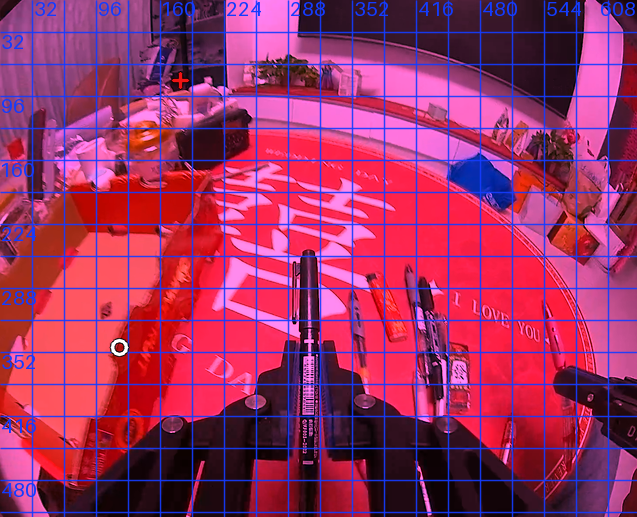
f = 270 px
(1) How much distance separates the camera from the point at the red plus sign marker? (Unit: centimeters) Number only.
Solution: 175.3
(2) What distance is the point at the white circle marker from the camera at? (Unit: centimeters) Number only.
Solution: 12.1
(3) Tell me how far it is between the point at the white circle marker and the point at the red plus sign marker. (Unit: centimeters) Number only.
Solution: 255.0
